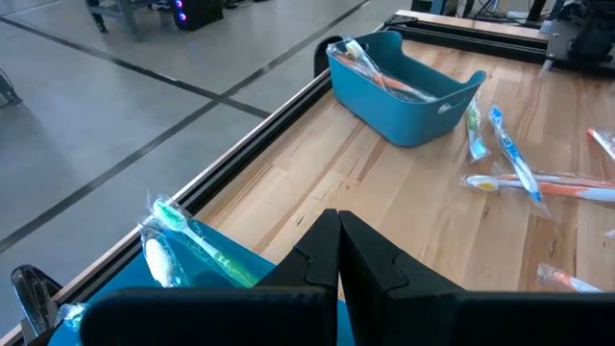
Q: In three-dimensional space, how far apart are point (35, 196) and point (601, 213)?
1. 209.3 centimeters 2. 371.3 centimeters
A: 1
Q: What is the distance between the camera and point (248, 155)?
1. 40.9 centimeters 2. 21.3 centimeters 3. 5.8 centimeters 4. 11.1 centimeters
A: 1
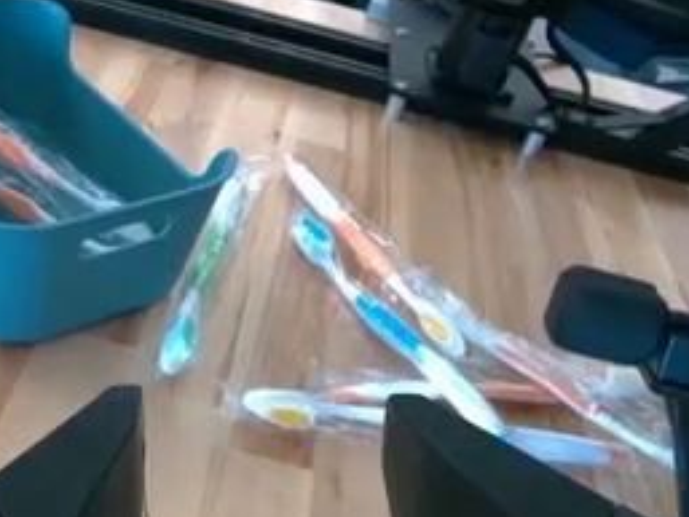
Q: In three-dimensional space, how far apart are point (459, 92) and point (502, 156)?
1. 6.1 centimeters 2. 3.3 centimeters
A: 1
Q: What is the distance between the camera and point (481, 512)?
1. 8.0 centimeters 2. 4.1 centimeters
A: 1
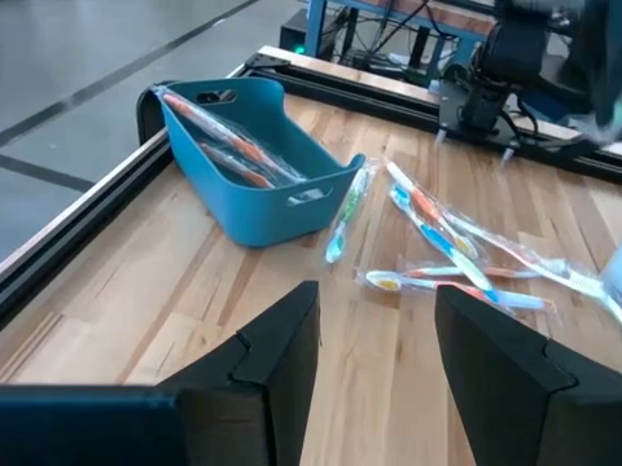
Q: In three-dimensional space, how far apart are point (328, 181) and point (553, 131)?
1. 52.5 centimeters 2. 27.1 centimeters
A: 1
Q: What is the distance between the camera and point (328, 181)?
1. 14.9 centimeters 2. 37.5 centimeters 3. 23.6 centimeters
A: 2
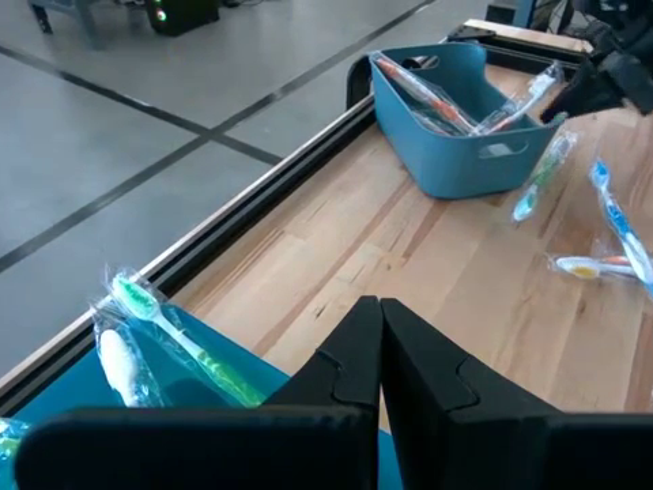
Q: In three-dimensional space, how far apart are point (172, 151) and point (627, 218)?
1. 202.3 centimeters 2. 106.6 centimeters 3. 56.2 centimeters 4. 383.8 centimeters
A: 1
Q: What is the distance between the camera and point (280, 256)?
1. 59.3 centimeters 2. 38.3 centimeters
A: 2
